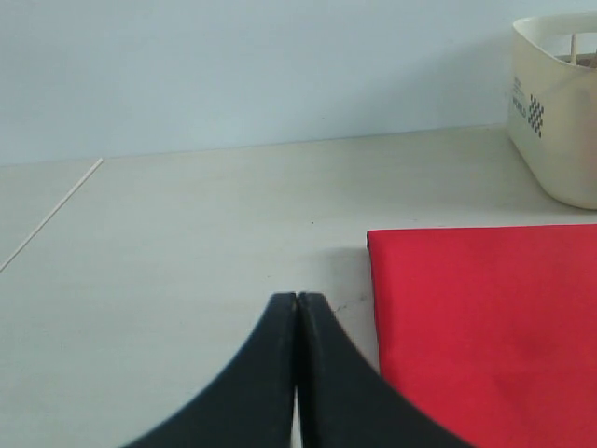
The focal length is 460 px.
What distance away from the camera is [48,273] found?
0.481 meters

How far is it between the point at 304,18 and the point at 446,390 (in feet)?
1.551

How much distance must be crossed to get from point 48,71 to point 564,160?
2.156 feet

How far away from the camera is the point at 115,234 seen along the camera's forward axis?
0.529 metres

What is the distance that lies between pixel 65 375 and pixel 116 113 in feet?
1.395

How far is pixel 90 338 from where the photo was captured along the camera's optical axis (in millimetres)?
393

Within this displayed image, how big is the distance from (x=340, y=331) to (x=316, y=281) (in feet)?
1.074

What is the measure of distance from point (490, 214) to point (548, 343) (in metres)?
0.187

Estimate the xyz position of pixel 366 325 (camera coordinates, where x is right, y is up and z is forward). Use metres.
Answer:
(0.055, -0.097, 0.366)

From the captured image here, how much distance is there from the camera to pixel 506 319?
12.94 inches

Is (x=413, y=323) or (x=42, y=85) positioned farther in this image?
(x=42, y=85)

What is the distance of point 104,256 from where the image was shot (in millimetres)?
495

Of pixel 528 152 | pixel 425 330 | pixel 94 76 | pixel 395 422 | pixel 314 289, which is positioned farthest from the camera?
pixel 94 76

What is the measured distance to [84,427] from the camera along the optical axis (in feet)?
1.047

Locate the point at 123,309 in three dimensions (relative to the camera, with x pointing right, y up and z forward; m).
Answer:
(-0.157, -0.096, 0.419)

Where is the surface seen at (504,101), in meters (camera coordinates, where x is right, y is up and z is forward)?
(0.285, 0.140, 0.637)

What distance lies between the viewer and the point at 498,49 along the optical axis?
600 mm

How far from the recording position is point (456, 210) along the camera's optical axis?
0.489 m

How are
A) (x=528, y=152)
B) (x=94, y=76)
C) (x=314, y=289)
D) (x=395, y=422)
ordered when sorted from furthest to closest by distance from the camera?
(x=94, y=76) > (x=528, y=152) > (x=314, y=289) > (x=395, y=422)

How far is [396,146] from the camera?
64.0cm

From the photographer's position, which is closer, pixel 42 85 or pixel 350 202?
pixel 350 202

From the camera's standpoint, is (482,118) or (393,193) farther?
(482,118)

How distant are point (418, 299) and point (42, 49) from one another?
1.951 feet
